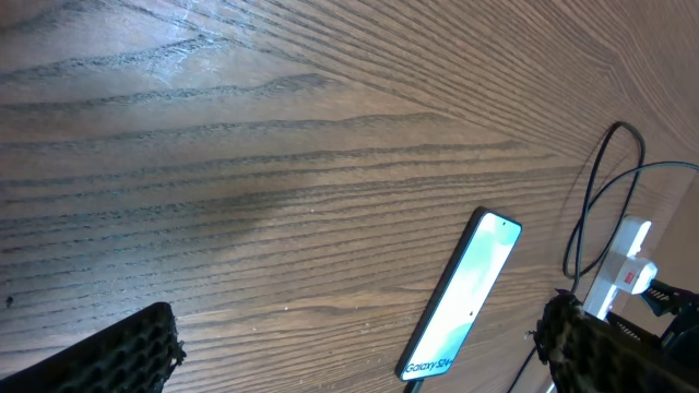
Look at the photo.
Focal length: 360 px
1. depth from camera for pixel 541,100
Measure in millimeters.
270 millimeters
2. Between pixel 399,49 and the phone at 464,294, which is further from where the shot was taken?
the phone at 464,294
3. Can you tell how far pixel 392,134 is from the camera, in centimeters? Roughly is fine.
19 centimeters
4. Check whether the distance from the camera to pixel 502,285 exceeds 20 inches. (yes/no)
no
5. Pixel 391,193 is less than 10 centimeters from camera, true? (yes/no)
no
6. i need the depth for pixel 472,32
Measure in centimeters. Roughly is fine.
20 centimeters
